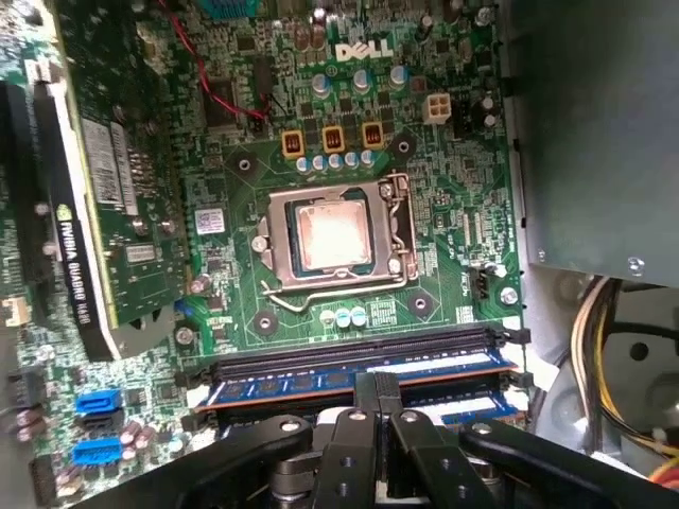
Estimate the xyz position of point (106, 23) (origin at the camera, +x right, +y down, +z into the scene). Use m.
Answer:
(-0.084, -0.084, 0.149)

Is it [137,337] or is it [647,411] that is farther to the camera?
[647,411]

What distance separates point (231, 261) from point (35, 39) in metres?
0.134

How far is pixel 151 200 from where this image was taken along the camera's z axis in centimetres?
16.2

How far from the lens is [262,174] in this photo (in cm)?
19.6

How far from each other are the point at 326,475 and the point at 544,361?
0.555 ft

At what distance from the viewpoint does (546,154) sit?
0.183 m

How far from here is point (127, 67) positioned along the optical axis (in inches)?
6.23

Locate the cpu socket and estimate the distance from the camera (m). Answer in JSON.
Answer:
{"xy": [334, 234], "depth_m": 0.195}

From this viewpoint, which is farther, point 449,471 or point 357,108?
point 357,108

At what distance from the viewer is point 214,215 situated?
0.647ft

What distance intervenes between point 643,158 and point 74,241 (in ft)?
0.577

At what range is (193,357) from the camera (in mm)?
201

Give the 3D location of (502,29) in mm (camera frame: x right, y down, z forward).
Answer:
(78, -110, 199)

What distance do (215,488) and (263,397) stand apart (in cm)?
9.9

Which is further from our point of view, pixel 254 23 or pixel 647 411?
pixel 647 411

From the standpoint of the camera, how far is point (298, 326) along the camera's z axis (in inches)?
7.93

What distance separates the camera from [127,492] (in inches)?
3.09
